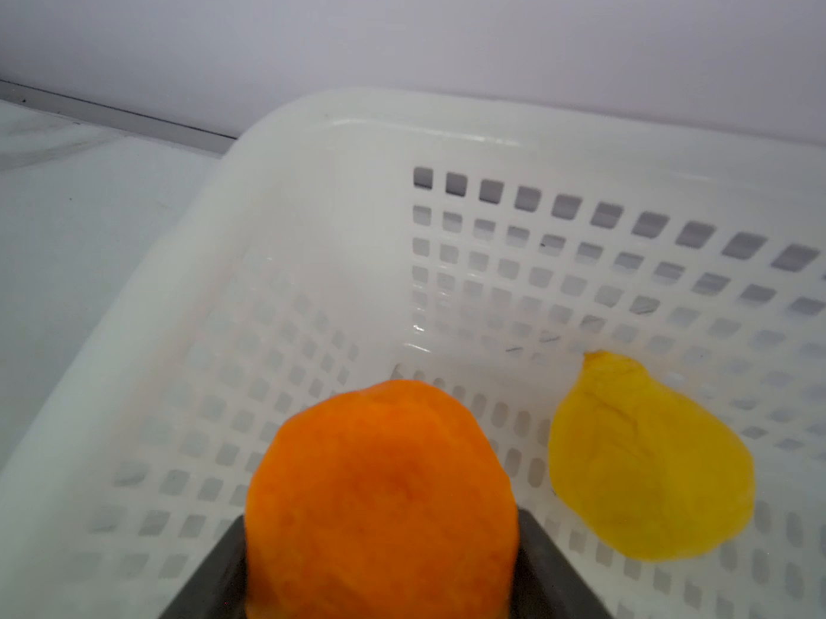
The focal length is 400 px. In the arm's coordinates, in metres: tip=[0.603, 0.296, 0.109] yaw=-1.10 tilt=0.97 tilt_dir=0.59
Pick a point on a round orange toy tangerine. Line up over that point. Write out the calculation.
Round orange toy tangerine: pixel (383, 529)
Spot straight below the gripper: (374, 532)
Error right in the image ≈ 0.006 m
Error up in the image ≈ 0.000 m
Image right, in the arm's axes = (cos(yaw), sin(yaw)) = (cos(-1.10), sin(-1.10)) = (0.454, -0.891)
Image up, in the arm's axes = (-sin(yaw), cos(yaw)) = (0.891, 0.454)
Move = error right × image right + error up × image up = 0.006 × (0.454, -0.891) + 0.000 × (0.891, 0.454) = (0.003, -0.005) m
New position = tip + move = (0.603, 0.296) + (0.003, -0.005) = (0.606, 0.291) m
Distance to move = √(0.003² + (-0.005)²) = 0.006 m
Lined up before the move (within 0.02 m)? 0.006 < 0.02, so yes
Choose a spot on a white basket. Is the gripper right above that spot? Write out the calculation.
White basket: pixel (442, 240)
Spot straight below the gripper: (374, 532)
Error right in the image ≈ 0.023 m
Error up in the image ≈ 0.084 m
Image right, in the arm's axes = (cos(yaw), sin(yaw)) = (cos(-1.10), sin(-1.10)) = (0.454, -0.891)
Image up, in the arm's axes = (-sin(yaw), cos(yaw)) = (0.891, 0.454)
Move = error right × image right + error up × image up = 0.023 × (0.454, -0.891) + 0.084 × (0.891, 0.454) = (0.085, 0.018) m
New position = tip + move = (0.603, 0.296) + (0.085, 0.018) = (0.688, 0.314) m
Distance to move = √(0.085² + 0.018²) = 0.087 m
Lined up (within 0.02 m)? 0.087 ≥ 0.02, so no
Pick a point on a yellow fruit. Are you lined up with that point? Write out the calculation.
Yellow fruit: pixel (652, 470)
Spot straight below the gripper: (374, 532)
Error right in the image ≈ 0.077 m
Error up in the image ≈ 0.015 m
Image right, in the arm's axes = (cos(yaw), sin(yaw)) = (cos(-1.10), sin(-1.10)) = (0.454, -0.891)
Image up, in the arm's axes = (-sin(yaw), cos(yaw)) = (0.891, 0.454)
Move = error right × image right + error up × image up = 0.077 × (0.454, -0.891) + 0.015 × (0.891, 0.454) = (0.048, -0.062) m
New position = tip + move = (0.603, 0.296) + (0.048, -0.062) = (0.651, 0.234) m
Distance to move = √(0.048² + (-0.062)²) = 0.078 m
Lined up (within 0.02 m)? 0.078 ≥ 0.02, so no
